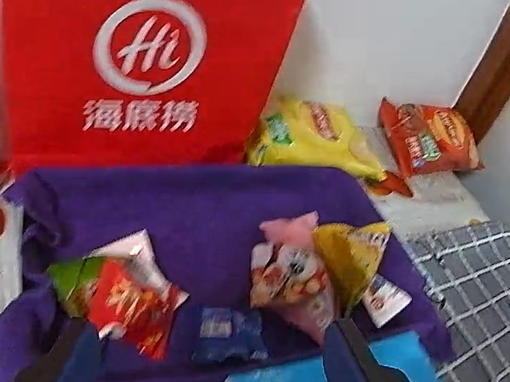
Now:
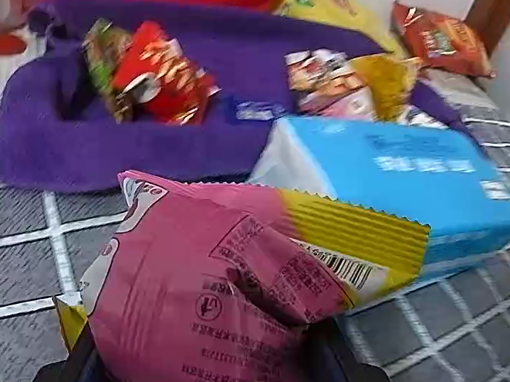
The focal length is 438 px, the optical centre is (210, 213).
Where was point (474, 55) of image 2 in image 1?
[461, 151]
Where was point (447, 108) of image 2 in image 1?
[413, 275]
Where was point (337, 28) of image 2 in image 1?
[313, 167]
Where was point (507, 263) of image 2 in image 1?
out of view
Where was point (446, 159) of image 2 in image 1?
out of view
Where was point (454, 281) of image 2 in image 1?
out of view
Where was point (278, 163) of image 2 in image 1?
out of view
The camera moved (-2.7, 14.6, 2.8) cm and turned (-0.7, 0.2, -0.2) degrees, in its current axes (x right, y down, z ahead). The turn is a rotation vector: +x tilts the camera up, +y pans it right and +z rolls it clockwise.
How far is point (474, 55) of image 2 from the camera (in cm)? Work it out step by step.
In image 1: (461, 151)
Lens distortion: too large to triangulate
Depth by eye ≈ 55.8 cm
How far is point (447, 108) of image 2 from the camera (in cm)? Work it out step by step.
In image 1: (413, 275)
Lens distortion: too large to triangulate
Depth by eye ≈ 34.0 cm
